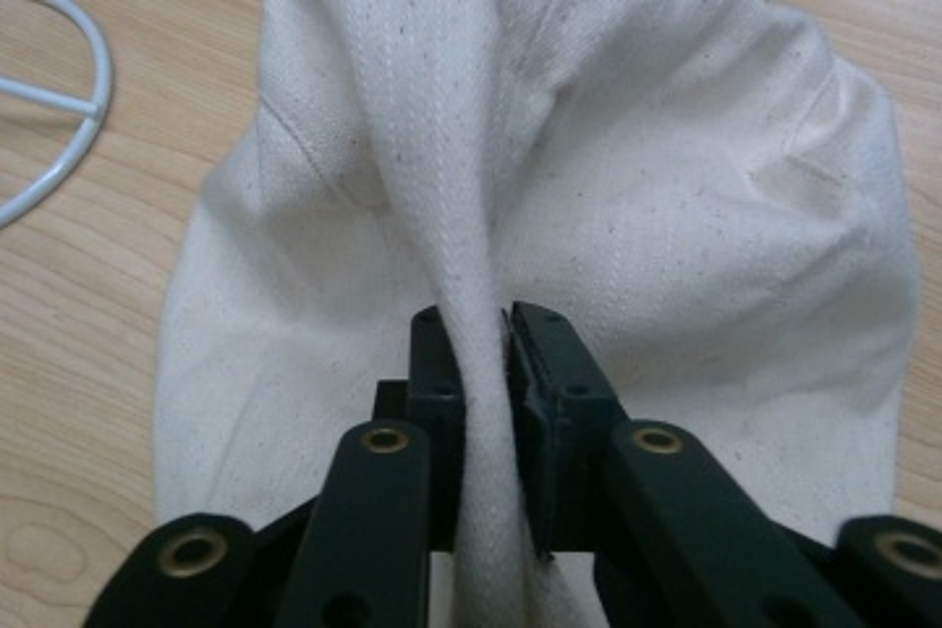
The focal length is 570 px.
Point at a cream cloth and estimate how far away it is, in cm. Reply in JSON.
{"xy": [616, 163], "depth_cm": 9.3}
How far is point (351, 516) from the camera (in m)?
0.058
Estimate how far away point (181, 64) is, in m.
0.227
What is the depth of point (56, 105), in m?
0.208
